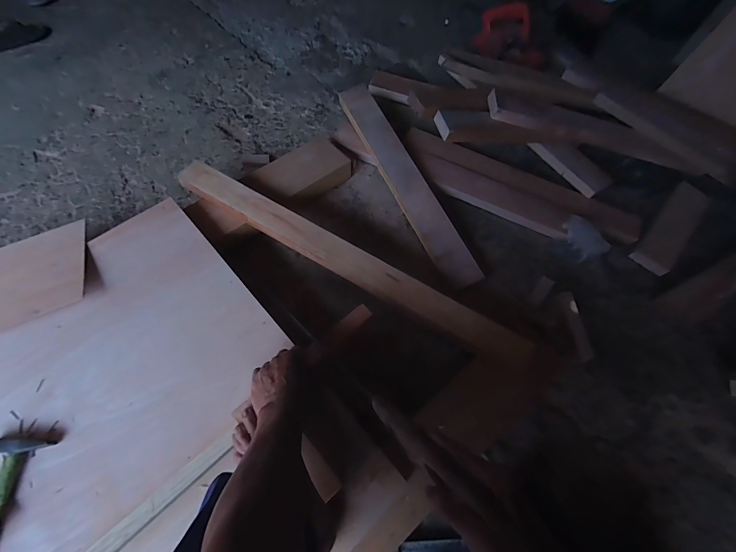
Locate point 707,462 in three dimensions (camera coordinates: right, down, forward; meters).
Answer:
(0.652, 0.358, 0.643)

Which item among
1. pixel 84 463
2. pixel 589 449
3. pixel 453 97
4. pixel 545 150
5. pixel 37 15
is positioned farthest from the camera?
pixel 37 15

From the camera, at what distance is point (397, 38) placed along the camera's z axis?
116.5 centimetres

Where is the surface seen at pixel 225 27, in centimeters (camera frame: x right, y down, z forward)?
(-49.4, -86.0, 116.0)

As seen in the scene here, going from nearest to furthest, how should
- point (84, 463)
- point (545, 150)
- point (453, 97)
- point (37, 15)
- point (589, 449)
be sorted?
point (84, 463)
point (589, 449)
point (545, 150)
point (453, 97)
point (37, 15)

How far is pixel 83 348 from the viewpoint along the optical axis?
580 millimetres

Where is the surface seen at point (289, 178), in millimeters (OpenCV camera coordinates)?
(-193, -240, 822)

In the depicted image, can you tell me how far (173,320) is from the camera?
24.33 inches

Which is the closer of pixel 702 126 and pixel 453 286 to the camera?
pixel 453 286

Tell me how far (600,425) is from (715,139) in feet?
2.813

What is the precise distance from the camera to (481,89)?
3.297ft

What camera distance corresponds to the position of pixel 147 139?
0.927 m

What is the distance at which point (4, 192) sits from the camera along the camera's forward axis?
2.735 ft

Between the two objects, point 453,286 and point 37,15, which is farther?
point 37,15

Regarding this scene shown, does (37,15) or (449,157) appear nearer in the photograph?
(449,157)

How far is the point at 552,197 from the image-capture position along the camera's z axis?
0.850 metres

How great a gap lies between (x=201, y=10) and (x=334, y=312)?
4.089 ft

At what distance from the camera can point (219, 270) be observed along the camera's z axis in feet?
2.182

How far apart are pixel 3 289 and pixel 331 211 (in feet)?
2.127

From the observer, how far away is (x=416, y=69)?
3.627 ft

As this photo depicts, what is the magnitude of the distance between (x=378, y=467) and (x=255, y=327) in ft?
1.048

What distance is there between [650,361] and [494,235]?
0.424m

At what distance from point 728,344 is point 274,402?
0.918 metres
